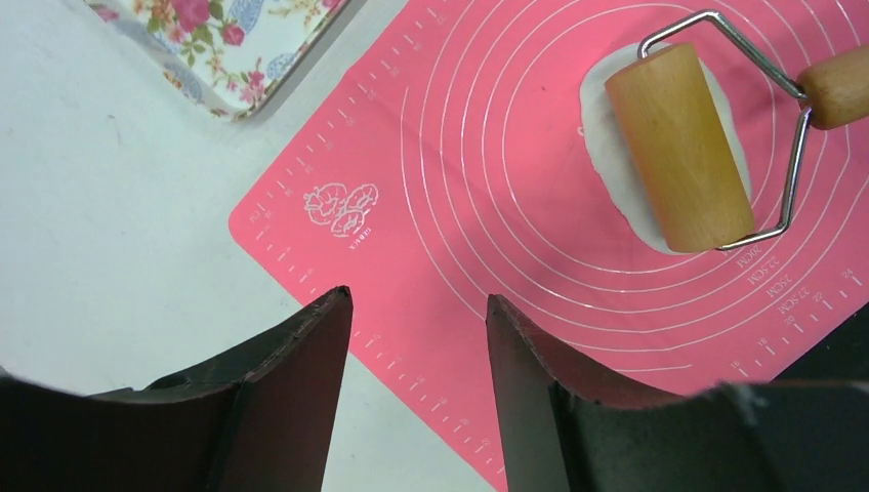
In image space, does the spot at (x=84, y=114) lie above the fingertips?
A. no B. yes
B
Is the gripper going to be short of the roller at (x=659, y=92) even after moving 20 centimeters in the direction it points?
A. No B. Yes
A
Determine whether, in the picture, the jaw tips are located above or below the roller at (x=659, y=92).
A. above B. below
B
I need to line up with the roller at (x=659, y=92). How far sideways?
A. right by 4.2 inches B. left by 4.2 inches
A
